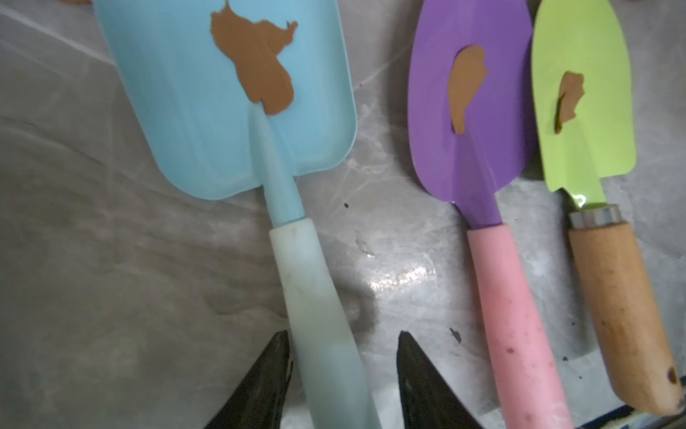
[request] Forward gap along the gripper's pointing direction between gripper tips and the blue trowel near [237, 111] in cm? Format: JSON
[reply] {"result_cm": 3.6}
[request] In a straight line, how far is the green trowel near [583, 92] from the fingertips in cm? Format: JSON
[reply] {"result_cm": 16.6}
[request] From the wrist camera view, is the purple trowel near [471, 111] on the gripper's left side? Format: JSON
[reply] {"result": false}
[request] I need to center on the blue trowel near [237, 111]. Shift left or right? Format: JSON
[reply] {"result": "left"}
[request] What is the Euclidean distance from the gripper fingertips to the pale handle near [315, 297] in cm? Format: JSON
[reply] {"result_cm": 2.7}
